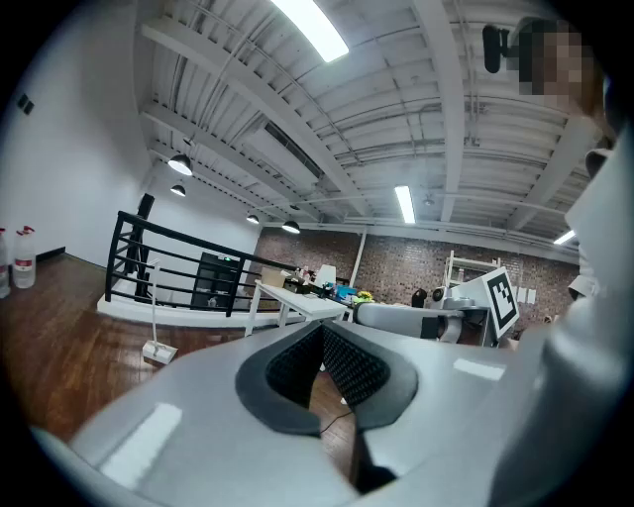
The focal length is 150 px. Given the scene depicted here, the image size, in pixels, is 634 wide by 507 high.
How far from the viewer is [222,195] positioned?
5572 millimetres

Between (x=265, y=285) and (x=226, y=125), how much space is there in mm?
3005

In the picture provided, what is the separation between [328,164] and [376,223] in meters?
2.139

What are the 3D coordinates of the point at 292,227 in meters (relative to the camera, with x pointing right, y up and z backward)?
(-0.699, 0.593, -4.055)

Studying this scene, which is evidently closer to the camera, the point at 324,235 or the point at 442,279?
the point at 442,279

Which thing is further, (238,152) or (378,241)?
(378,241)

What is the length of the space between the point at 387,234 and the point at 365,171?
6.194 ft

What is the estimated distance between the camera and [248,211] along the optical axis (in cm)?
652.7

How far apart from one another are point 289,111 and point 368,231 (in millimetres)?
3432

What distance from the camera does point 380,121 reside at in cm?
149.4

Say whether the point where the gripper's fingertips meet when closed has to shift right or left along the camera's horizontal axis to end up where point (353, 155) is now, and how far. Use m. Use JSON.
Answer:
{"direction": "right", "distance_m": 0.592}

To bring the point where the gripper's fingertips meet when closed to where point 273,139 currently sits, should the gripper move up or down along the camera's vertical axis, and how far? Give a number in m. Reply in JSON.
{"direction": "up", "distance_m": 1.715}

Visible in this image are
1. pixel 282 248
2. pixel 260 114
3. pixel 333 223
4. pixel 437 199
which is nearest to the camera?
pixel 260 114

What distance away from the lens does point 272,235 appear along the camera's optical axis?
690.7cm

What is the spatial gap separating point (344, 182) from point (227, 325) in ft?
10.152

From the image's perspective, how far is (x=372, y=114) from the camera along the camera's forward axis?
56.49 inches

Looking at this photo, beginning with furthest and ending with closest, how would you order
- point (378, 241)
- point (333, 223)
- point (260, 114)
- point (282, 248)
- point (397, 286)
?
point (282, 248) → point (333, 223) → point (378, 241) → point (397, 286) → point (260, 114)

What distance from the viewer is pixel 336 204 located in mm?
3943

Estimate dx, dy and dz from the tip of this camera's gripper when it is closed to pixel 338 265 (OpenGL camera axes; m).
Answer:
(0.599, -0.465, -4.343)

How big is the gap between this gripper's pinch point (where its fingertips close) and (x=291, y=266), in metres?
2.394

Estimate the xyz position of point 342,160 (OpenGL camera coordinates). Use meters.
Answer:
(0.443, 1.618, -2.503)

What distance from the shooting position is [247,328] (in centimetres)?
142.5

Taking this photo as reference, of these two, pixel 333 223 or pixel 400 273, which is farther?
pixel 333 223

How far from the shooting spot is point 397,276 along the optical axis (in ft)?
11.090

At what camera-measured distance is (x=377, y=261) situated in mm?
3770

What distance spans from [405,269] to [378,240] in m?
1.070

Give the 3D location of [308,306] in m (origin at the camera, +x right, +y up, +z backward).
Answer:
(-0.076, -0.462, -1.144)
